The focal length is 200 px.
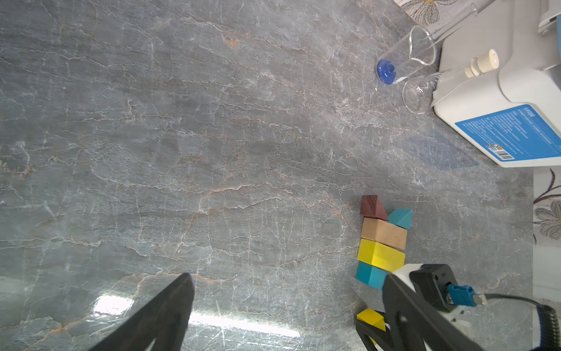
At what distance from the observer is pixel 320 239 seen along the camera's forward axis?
26.7 centimetres

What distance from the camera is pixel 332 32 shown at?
315mm

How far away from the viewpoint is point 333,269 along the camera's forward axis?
27.0 centimetres

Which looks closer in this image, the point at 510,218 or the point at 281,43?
the point at 281,43

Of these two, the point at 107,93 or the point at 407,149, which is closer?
the point at 107,93

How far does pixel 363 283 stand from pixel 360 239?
0.059 metres

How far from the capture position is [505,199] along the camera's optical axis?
475 millimetres

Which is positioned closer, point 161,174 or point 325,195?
point 161,174

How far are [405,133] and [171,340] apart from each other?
1.337ft

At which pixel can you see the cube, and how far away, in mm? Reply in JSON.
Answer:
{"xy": [372, 318], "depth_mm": 259}

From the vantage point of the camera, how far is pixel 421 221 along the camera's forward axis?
0.348 meters

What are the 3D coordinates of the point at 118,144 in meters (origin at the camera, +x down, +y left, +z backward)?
(-0.027, 0.164, -0.192)

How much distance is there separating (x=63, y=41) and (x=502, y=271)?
806 millimetres

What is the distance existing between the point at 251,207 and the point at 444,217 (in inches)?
14.73

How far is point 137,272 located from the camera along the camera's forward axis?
18.8cm

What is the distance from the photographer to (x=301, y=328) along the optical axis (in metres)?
0.244

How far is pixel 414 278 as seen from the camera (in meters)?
0.199

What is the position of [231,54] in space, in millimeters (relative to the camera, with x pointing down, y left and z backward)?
(-141, 68, -246)
